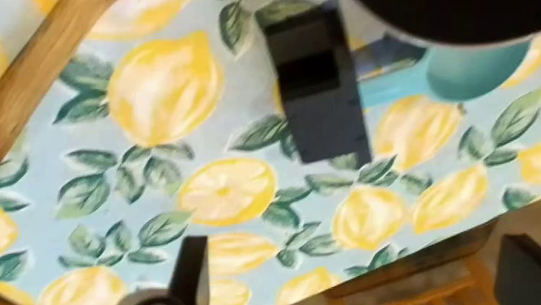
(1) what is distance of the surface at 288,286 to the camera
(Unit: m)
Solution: 0.532 meters
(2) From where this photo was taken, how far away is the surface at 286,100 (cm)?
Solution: 31.4 centimeters
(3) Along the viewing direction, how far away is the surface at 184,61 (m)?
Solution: 0.327 meters
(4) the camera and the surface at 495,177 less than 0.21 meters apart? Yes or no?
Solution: no
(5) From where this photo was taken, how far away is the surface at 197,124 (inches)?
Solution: 14.3 inches
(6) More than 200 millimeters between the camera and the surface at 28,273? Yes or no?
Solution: yes
